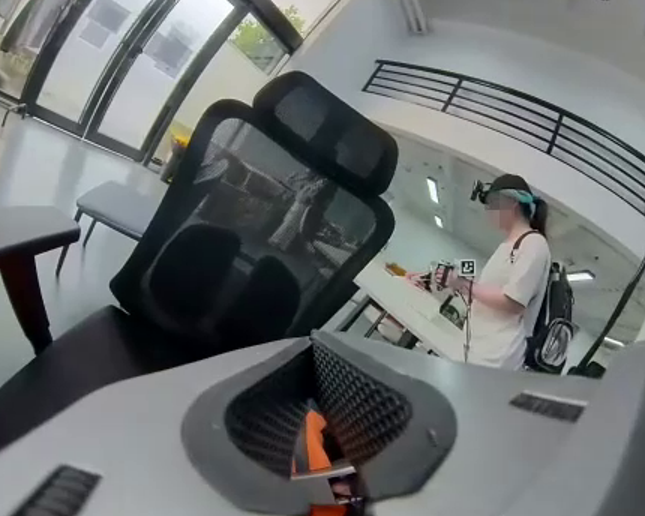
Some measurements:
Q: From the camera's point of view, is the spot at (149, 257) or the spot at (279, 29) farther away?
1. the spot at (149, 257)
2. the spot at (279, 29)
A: 2.
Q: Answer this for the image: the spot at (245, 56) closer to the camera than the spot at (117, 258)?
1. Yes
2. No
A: 2.
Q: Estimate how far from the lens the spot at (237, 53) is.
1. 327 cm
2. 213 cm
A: 2.
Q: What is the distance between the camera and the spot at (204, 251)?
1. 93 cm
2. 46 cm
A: 2.
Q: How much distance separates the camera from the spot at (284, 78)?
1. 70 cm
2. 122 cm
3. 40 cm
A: 3.
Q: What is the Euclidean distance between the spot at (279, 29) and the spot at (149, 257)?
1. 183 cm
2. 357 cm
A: 2.
